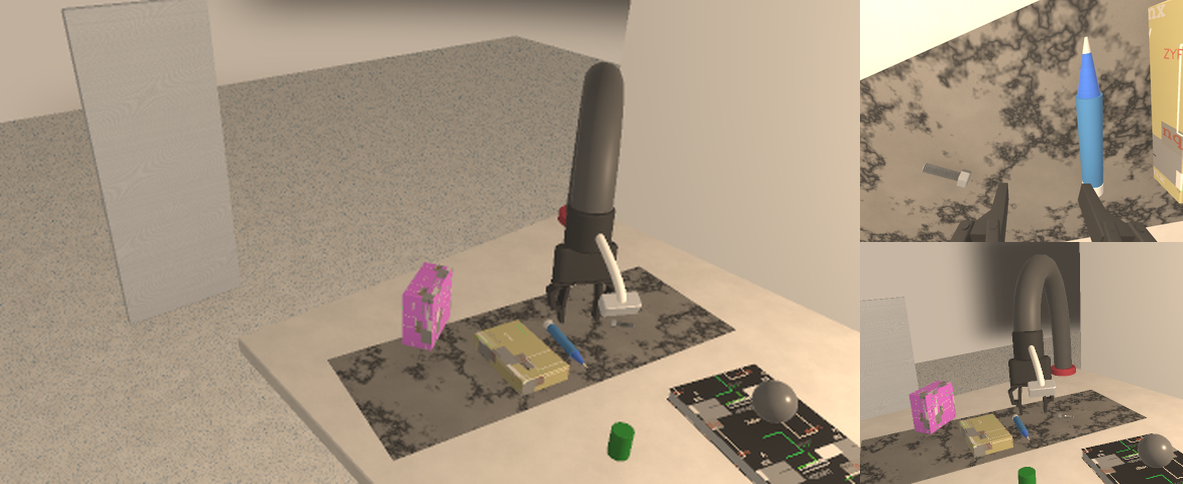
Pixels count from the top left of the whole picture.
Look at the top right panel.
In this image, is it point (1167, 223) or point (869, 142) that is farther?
point (1167, 223)

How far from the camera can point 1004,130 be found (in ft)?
0.408

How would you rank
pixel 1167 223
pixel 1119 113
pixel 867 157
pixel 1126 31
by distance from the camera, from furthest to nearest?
1. pixel 1167 223
2. pixel 867 157
3. pixel 1119 113
4. pixel 1126 31

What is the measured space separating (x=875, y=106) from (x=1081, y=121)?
0.150 meters

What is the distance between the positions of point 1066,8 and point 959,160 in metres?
0.135

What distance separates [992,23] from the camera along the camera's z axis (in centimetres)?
9.4

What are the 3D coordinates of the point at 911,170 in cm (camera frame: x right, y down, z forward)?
(-10.0, 4.5, 14.4)

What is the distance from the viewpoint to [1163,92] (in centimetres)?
9.7

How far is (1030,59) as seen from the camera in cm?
10.2

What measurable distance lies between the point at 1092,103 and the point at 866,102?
6.25 inches

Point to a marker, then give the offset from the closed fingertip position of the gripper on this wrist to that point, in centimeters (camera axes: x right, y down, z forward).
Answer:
[1090,122], offset (2.8, -5.1, -1.5)

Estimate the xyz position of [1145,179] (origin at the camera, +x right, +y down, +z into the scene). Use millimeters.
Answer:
(110, 52, 141)

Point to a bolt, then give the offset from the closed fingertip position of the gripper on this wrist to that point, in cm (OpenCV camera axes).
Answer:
(948,174), offset (-7.8, -0.7, 1.7)

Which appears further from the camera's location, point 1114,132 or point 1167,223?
point 1167,223

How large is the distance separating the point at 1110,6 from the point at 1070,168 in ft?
0.383

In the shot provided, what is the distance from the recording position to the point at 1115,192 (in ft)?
0.490

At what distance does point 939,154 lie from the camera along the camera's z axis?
136 millimetres

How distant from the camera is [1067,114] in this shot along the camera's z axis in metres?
0.117

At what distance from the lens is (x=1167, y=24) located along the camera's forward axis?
0.263 feet
